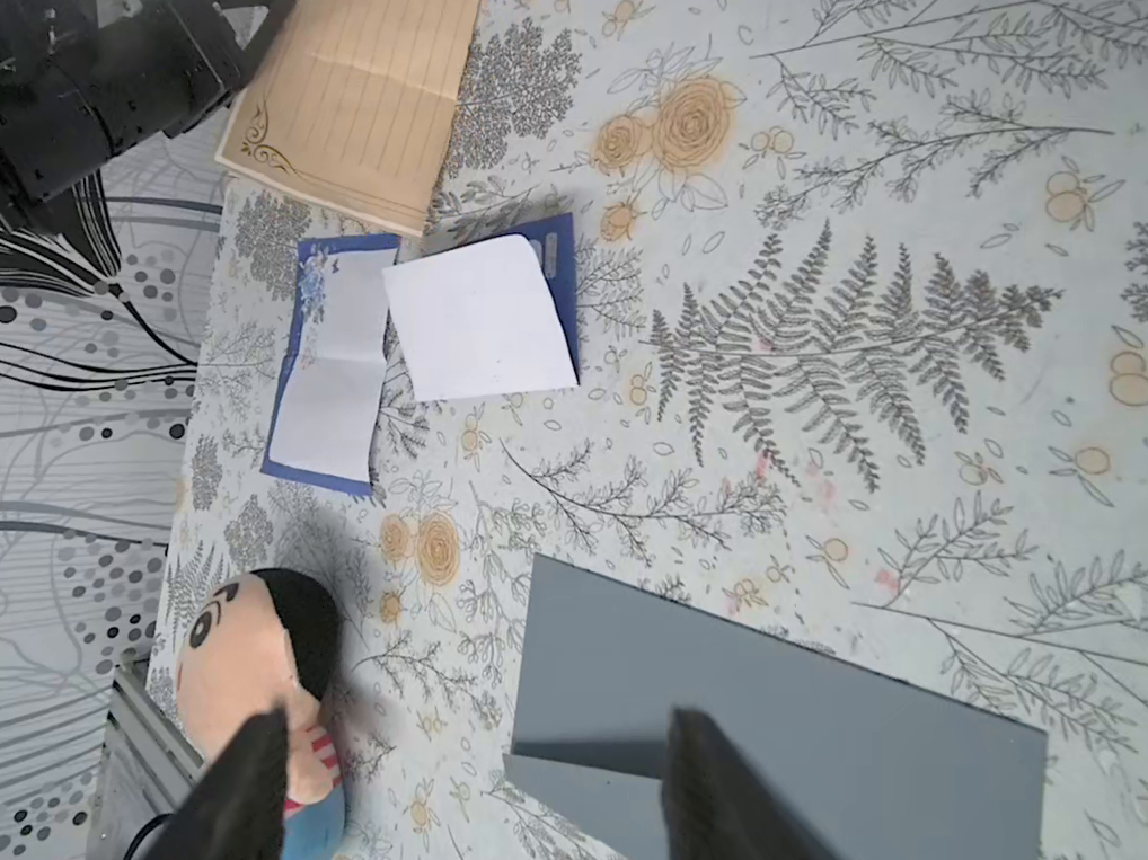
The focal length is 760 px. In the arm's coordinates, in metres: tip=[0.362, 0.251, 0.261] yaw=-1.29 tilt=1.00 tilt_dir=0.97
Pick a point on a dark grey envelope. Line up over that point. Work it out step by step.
Dark grey envelope: pixel (909, 776)
Where the gripper would land: (972, 611)
Error right in the picture ≈ -0.027 m
Error up in the picture ≈ -0.055 m
Picture right, in the arm's axes = (cos(yaw), sin(yaw)) = (cos(-1.29), sin(-1.29)) = (0.277, -0.961)
Picture up, in the arm's axes = (-sin(yaw), cos(yaw)) = (0.961, 0.277)
Move = error right × picture right + error up × picture up = -0.027 × (0.277, -0.961) + (-0.055) × (0.961, 0.277) = (-0.060, 0.011) m
Goal = tip + move = (0.362, 0.251) + (-0.060, 0.011) = (0.302, 0.262) m
Length of the move = √((-0.060)² + 0.011²) = 0.061 m
Already lined up (within 0.02 m)? 0.061 ≥ 0.02, so no
